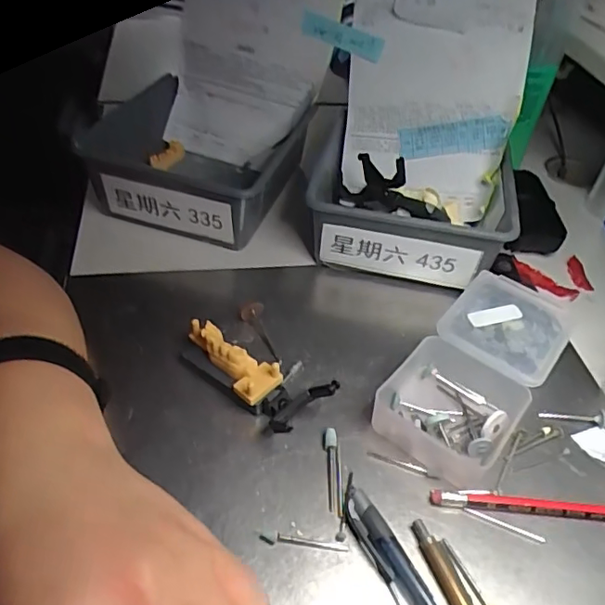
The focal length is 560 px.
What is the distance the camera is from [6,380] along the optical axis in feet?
0.788

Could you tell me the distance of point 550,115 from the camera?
26.24 inches

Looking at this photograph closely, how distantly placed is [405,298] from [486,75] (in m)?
0.206

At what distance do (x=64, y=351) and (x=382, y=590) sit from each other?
19.7cm

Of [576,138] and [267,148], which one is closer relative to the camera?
[267,148]

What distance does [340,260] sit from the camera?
17.28 inches

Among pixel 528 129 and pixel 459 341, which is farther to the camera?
pixel 528 129

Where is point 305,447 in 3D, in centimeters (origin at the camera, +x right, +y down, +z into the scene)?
(0.2, 8.5, 32.7)

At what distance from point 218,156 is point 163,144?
51 mm

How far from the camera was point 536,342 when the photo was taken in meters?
0.368

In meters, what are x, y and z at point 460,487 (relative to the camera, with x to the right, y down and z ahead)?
(0.090, 0.105, 0.318)

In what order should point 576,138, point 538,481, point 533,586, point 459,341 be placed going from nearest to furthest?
1. point 533,586
2. point 538,481
3. point 459,341
4. point 576,138

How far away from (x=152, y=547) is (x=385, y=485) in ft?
0.529

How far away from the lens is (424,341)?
363 mm

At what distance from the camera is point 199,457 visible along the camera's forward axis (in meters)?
0.321

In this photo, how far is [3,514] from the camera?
192 millimetres

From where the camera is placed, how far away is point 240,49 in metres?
0.481

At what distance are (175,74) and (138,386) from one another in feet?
1.008

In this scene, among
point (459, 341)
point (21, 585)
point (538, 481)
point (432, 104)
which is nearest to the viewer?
point (21, 585)

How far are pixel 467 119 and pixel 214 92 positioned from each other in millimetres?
228

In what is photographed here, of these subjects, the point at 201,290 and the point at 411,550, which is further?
the point at 201,290

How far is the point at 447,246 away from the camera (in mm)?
406

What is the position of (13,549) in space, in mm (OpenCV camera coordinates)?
(-94, 80, 181)
